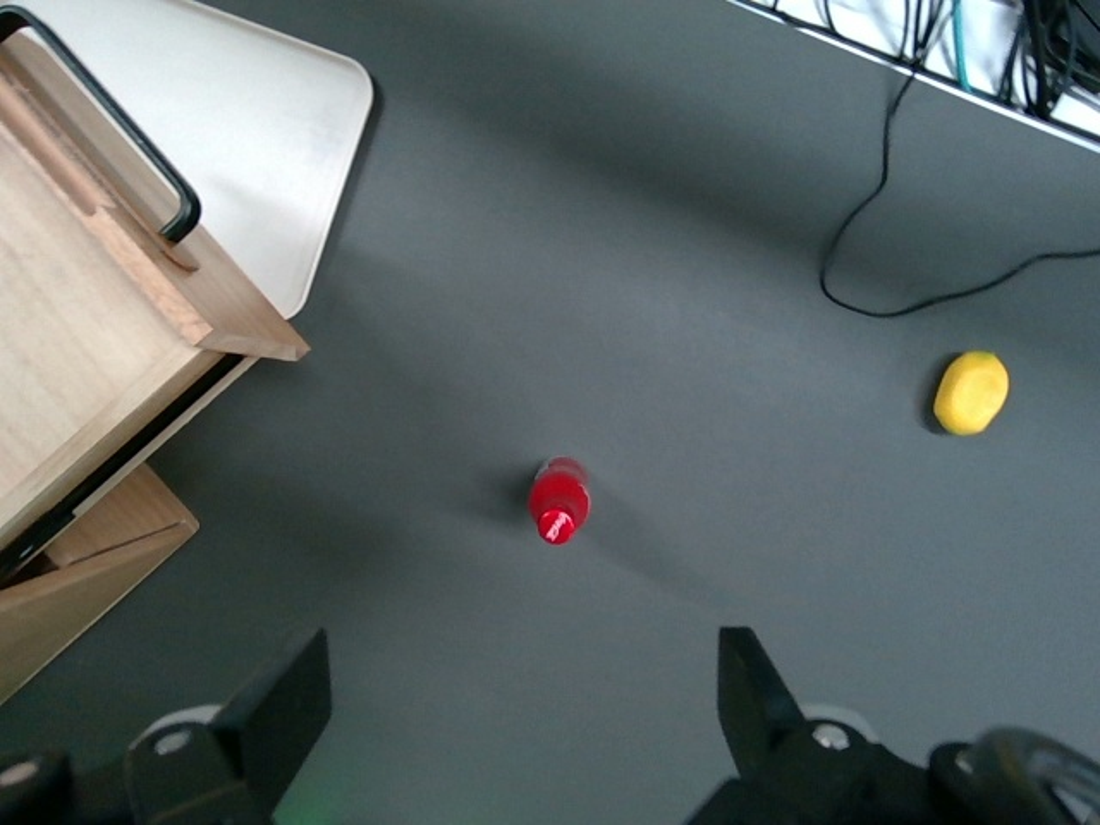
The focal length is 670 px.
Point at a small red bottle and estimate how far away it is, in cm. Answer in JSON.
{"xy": [559, 499], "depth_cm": 51.6}
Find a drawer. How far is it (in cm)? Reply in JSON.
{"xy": [86, 344], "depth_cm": 45.7}
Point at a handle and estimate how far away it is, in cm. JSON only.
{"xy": [138, 138], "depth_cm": 39.6}
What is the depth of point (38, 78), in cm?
40.2
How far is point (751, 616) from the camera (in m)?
0.679
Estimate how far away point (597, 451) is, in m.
0.668
